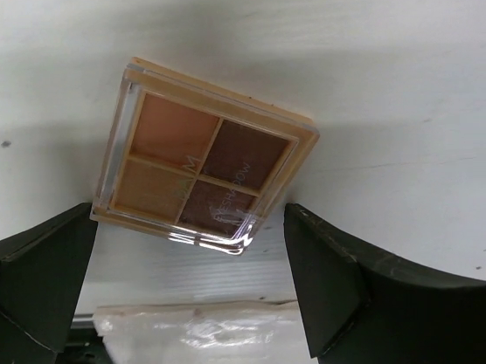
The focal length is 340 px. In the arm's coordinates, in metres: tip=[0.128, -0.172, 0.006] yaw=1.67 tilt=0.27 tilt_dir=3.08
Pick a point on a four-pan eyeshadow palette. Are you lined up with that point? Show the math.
Four-pan eyeshadow palette: at (205, 168)
Where the gripper would land: (188, 210)
Error right in the image ≈ 0.007 m
Error up in the image ≈ 0.028 m
Image right, in the arm's axes = (cos(yaw), sin(yaw)) = (cos(1.67), sin(1.67)) = (-0.099, 0.995)
Image up, in the arm's axes = (-sin(yaw), cos(yaw)) = (-0.995, -0.099)
Move = error right × image right + error up × image up = 0.007 × (-0.099, 0.995) + 0.028 × (-0.995, -0.099) = (-0.029, 0.004) m
Goal = tip + move = (0.128, -0.172) + (-0.029, 0.004) = (0.099, -0.168) m
Length of the move = √((-0.029)² + 0.004²) = 0.029 m
Lined up (within 0.02 m)? 0.029 ≥ 0.02, so no
